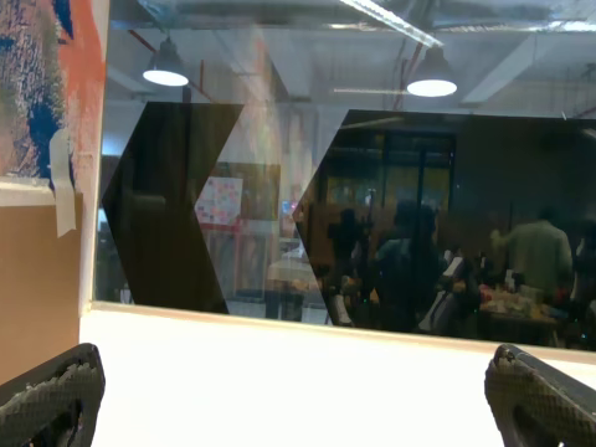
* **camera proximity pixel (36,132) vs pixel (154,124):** Pixel (36,132).
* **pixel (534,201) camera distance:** 737 mm.
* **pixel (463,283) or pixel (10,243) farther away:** Pixel (463,283).
